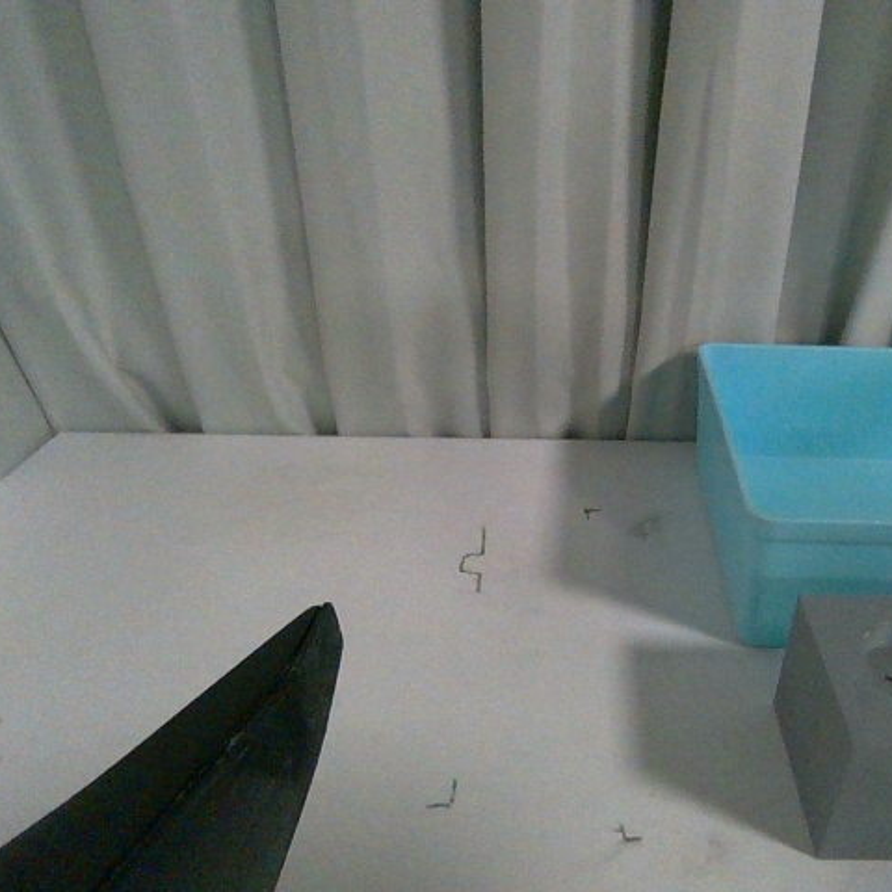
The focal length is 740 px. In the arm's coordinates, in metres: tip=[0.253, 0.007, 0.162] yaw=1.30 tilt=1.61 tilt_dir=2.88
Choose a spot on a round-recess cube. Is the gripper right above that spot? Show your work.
Round-recess cube: pixel (876, 753)
Going straight down, the gripper lands: below the image
Offset right in the image ≈ 0.124 m
Offset up in the image ≈ 0.126 m
Image right, in the arm's axes = (cos(yaw), sin(yaw)) = (cos(1.30), sin(1.30)) = (0.267, 0.964)
Image up, in the arm's axes = (-sin(yaw), cos(yaw)) = (-0.964, 0.267)
Move = offset right × image right + offset up × image up = 0.124 × (0.267, 0.964) + 0.126 × (-0.964, 0.267) = (-0.088, 0.153) m
New position = tip + move = (0.253, 0.007) + (-0.088, 0.153) = (0.165, 0.160) m
Length of the move = √((-0.088)² + 0.153²) = 0.177 m
Lined up (within 0.02 m)? 0.177 ≥ 0.02, so no
